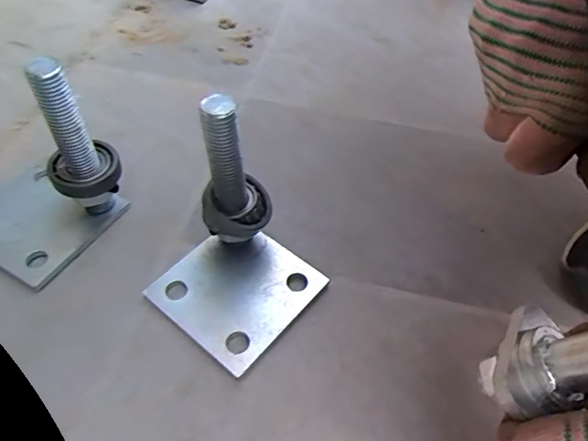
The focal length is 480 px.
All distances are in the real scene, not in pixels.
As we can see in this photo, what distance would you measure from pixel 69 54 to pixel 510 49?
0.470 metres

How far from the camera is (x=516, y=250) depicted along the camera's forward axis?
1.292 feet

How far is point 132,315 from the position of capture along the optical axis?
13.72 inches

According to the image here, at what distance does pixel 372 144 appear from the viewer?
1.542 ft

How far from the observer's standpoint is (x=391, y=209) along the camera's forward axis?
0.415 m

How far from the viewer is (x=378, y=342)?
1.113 ft

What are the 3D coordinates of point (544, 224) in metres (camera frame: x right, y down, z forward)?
(0.219, 0.004, 0.413)

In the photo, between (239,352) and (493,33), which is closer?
(493,33)

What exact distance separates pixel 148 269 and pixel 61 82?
0.144 meters

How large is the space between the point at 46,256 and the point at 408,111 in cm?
36.5

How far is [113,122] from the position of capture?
46.9 cm

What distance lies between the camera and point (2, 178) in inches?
16.60

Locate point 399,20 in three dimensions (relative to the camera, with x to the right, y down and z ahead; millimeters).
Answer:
(133, -253, 601)

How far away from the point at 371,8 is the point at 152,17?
275mm

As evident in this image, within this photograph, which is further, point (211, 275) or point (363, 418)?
point (211, 275)

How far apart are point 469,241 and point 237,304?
0.198 m

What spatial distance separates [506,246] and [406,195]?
0.092 meters

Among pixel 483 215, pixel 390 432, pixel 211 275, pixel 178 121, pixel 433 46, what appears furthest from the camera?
pixel 433 46

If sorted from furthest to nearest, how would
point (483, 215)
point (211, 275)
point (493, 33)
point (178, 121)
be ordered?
point (178, 121), point (483, 215), point (211, 275), point (493, 33)

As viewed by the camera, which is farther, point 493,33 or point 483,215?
point 483,215

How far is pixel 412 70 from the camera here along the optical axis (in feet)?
1.765

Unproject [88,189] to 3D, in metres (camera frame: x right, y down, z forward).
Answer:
(-0.152, -0.023, 0.356)

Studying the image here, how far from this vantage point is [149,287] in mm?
357
